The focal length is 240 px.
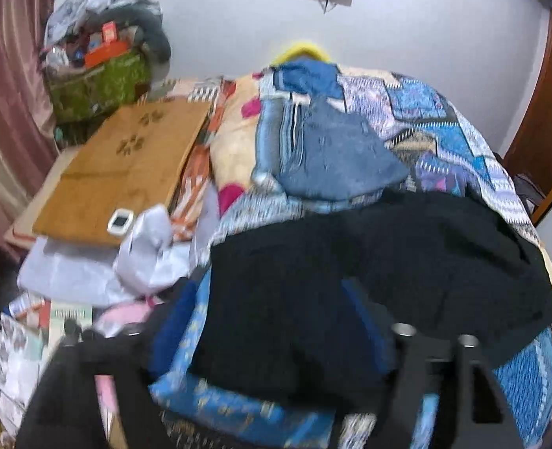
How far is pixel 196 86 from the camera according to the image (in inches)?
30.54

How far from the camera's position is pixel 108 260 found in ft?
1.23

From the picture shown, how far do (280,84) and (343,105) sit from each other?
18.8cm

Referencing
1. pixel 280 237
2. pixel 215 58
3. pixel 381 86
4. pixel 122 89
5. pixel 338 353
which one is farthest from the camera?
pixel 215 58

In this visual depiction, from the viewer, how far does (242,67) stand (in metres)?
1.27

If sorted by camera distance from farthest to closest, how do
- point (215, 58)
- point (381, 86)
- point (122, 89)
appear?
1. point (215, 58)
2. point (122, 89)
3. point (381, 86)

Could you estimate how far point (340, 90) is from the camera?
0.61 metres

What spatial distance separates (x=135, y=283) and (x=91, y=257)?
180mm

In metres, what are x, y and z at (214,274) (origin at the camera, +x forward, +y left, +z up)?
(0.257, 0.067, -0.055)

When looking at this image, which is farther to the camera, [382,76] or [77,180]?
[382,76]

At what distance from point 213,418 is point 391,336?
175 mm

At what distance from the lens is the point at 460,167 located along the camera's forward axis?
0.37 meters

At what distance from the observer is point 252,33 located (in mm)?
1092

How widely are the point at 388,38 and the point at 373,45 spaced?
11.9 cm

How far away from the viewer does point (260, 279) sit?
24.1cm

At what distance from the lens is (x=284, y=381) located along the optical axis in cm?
16.4

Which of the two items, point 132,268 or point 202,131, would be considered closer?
point 132,268

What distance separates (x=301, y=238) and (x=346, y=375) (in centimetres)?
15.5

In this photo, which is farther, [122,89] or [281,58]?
[281,58]

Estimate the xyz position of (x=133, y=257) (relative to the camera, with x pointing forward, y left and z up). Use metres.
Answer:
(0.287, 0.192, -0.046)

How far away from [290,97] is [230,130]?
0.20 meters

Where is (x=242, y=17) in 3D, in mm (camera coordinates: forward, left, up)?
(1005, 182, 1189)

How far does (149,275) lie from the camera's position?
11.86 inches
